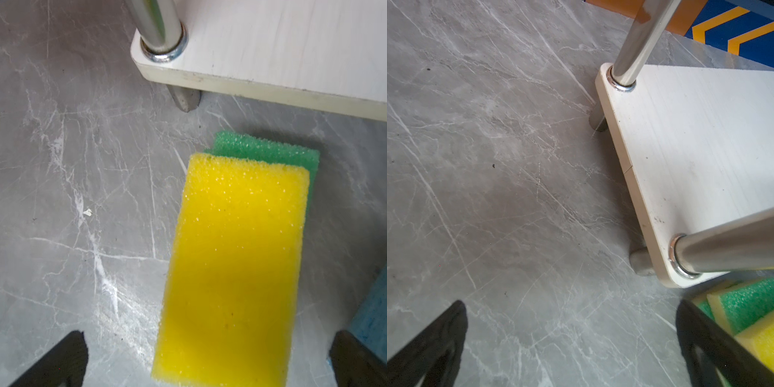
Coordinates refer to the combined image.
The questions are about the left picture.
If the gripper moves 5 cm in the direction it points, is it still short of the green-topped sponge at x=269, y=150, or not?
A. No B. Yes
B.
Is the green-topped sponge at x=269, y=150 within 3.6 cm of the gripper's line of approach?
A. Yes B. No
B.
